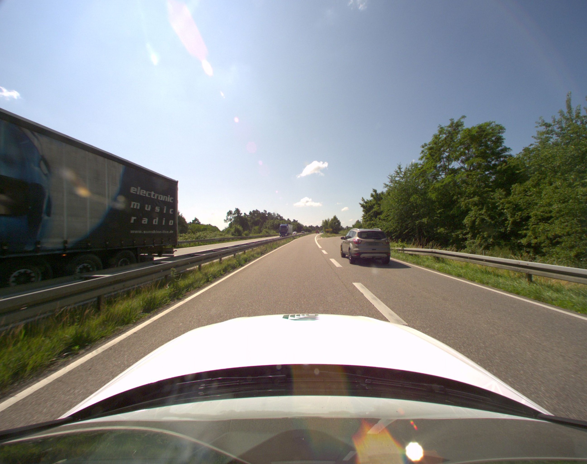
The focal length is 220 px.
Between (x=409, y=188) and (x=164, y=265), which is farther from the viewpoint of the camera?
(x=409, y=188)

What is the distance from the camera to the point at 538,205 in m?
14.4

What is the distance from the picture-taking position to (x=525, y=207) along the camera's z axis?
602 inches

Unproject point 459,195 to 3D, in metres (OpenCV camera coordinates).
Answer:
(16.80, -3.58, 22.77)

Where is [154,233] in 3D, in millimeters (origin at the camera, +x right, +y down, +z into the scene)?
(-5726, 106, 8793)

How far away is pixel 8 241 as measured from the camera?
14.4 ft

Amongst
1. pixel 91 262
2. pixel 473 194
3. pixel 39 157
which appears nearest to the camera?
pixel 39 157

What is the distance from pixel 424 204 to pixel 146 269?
78.9 ft

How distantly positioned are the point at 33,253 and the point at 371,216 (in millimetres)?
32385

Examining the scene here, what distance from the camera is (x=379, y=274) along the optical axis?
25.6ft

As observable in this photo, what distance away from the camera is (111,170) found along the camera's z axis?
6.77 m

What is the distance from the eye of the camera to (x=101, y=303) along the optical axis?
413 centimetres

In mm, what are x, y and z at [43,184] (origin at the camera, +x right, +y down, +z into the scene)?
(-5785, -1031, 4994)

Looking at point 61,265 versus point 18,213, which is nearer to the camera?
point 18,213

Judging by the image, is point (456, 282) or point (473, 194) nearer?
point (456, 282)

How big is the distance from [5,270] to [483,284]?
38.2ft

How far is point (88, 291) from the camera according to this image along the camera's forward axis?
11.9 ft

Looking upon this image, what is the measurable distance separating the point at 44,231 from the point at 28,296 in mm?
2497

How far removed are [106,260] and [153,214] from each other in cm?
241

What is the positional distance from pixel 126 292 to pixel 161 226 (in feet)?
14.9

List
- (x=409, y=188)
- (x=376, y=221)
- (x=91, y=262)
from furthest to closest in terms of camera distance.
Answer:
(x=376, y=221)
(x=409, y=188)
(x=91, y=262)

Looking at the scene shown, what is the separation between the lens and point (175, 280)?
5557mm

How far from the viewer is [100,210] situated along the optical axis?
6422mm
